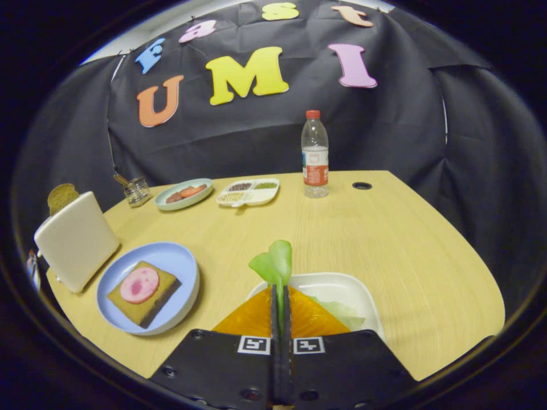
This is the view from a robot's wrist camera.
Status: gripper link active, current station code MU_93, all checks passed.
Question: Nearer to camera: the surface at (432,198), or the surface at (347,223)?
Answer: the surface at (347,223)

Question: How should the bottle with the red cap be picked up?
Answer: Grip it gently around the middle and keep it upright so that it isn't crushed or tipped over.

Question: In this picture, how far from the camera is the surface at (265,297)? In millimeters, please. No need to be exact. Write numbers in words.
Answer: one hundred nineteen millimetres

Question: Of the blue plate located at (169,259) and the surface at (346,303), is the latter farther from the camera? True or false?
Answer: false

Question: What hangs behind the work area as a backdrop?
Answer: Black fabric with colourful foam-like letters on it hangs behind the work area.

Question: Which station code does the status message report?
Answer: MU_93

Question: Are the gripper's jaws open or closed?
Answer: The jaws are closed, pinching something green and leafy.

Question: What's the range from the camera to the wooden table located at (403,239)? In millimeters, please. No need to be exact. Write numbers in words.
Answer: two hundred sixty millimetres

